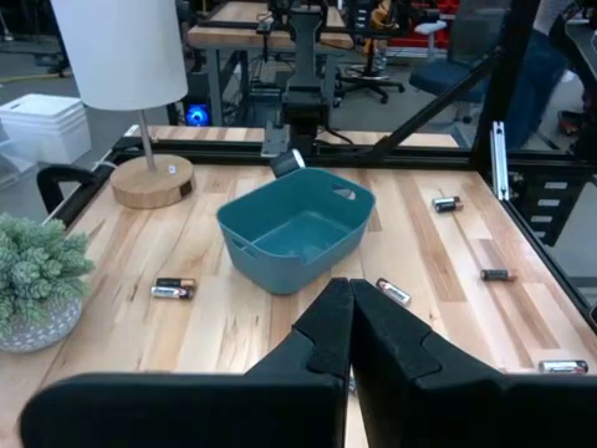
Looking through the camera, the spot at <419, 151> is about 83 centimetres away.
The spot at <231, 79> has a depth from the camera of 298 centimetres.
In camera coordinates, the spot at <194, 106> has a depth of 233 centimetres.
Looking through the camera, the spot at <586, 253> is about 185 centimetres away.
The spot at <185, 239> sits 61 centimetres from the camera.
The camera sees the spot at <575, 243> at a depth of 191 centimetres.
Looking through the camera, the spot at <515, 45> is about 67 centimetres away.
